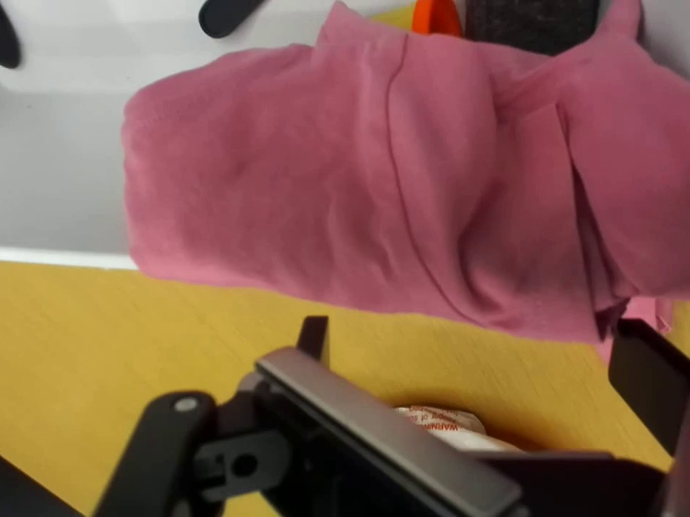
- The surface at (643, 268) is further than the surface at (332, 404) by how much?
- 3.5 cm
- how far away is the surface at (501, 444) from the camera in this shot
- 40.3 cm
- Work out how much farther the surface at (589, 313) lies from the camera than the surface at (502, 461) does.
- 5.3 cm
- Camera distance of the surface at (537, 332)?
- 15.4 cm
- Depth of the surface at (30, 269) from the viewer?
- 47.1 cm
- Using depth, how far is the surface at (643, 268) from the surface at (30, 269)?
- 48.6 cm
